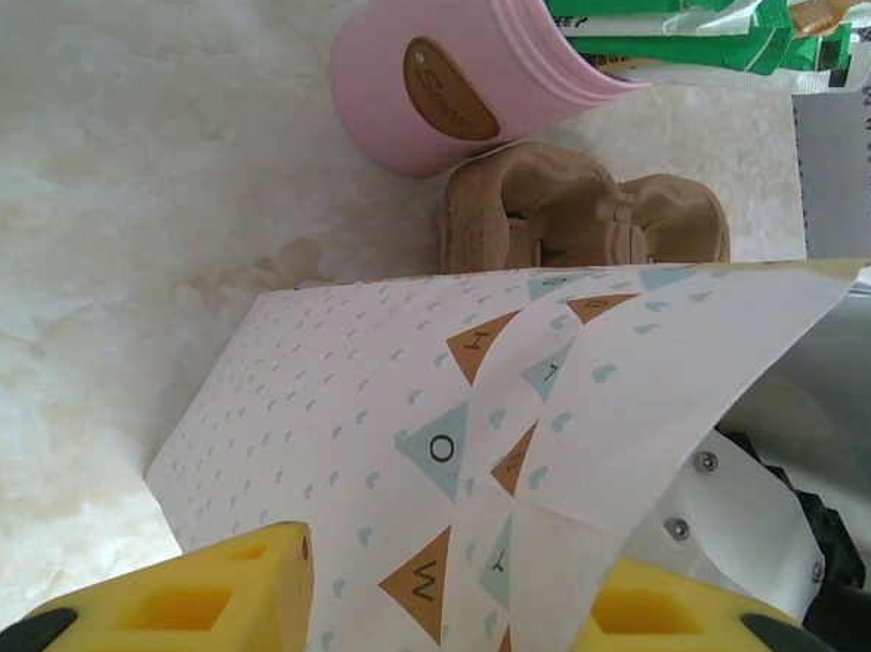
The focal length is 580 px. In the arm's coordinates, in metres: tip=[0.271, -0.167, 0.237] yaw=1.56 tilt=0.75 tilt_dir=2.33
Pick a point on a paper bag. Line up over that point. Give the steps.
Paper bag: at (339, 425)
Where the gripper would land: (386, 542)
Error right in the image ≈ 0.014 m (measured in the arm's xy plane; from this camera angle, the point appears left of the landing spot)
Error up in the image ≈ 0.015 m
Image right, in the arm's axes = (cos(yaw), sin(yaw)) = (cos(1.56), sin(1.56)) = (0.011, 1.000)
Image up, in the arm's axes = (-sin(yaw), cos(yaw)) = (-1.000, 0.011)
Move = error right × image right + error up × image up = 0.014 × (0.011, 1.000) + 0.015 × (-1.000, 0.011) = (-0.015, 0.014) m
New position = tip + move = (0.271, -0.167) + (-0.015, 0.014) = (0.256, -0.153) m
Distance to move = √((-0.015)² + 0.014²) = 0.021 m
Lined up already (within 0.02 m)? 0.021 ≥ 0.02, so no
